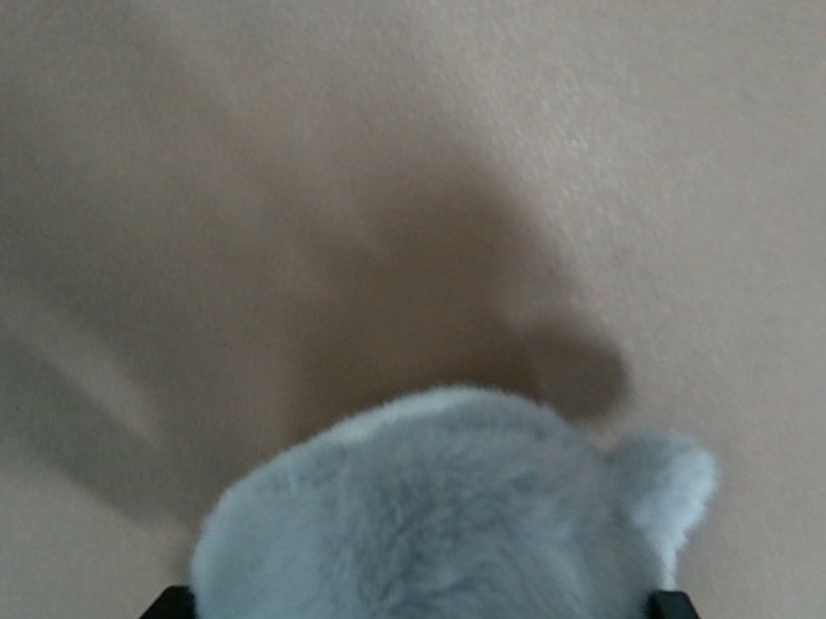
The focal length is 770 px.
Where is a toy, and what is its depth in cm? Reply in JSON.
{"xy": [432, 576], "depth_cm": 12.0}
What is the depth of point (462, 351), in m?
0.160
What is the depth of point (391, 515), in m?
0.124
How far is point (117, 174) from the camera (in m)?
0.131
